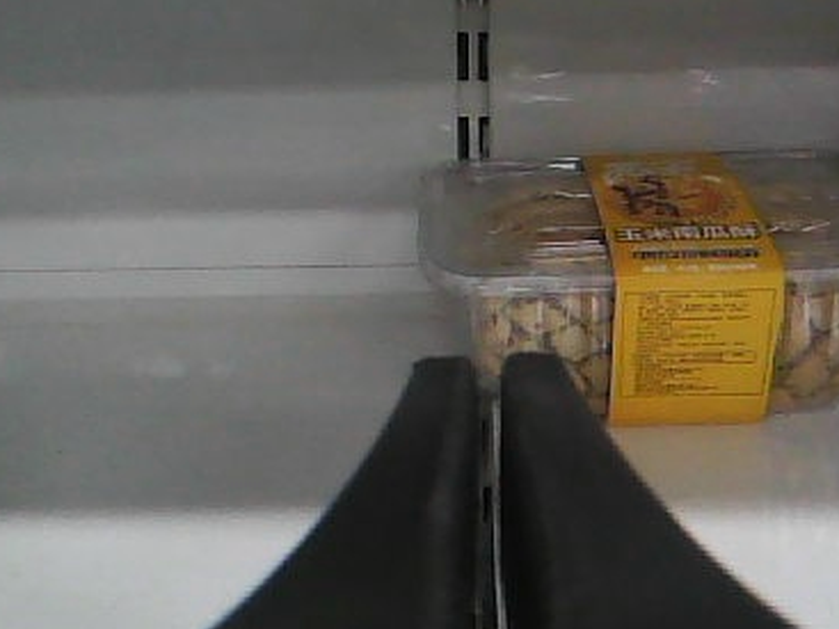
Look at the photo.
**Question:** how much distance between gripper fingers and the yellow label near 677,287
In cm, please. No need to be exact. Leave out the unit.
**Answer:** 38

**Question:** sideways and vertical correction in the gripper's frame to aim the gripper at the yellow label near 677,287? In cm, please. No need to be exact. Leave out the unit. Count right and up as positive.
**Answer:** [9, -16]

